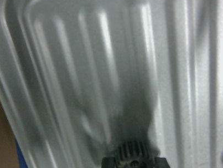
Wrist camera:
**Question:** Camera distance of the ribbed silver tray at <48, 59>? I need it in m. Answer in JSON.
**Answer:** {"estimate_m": 0.126}

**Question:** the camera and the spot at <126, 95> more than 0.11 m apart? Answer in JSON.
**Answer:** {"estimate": true}

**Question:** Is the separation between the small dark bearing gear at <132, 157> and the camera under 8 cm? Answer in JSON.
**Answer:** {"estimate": false}

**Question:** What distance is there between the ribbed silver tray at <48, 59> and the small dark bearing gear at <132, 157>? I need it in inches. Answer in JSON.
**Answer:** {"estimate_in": 2.7}

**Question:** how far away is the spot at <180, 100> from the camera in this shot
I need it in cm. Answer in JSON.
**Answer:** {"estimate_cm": 13.9}

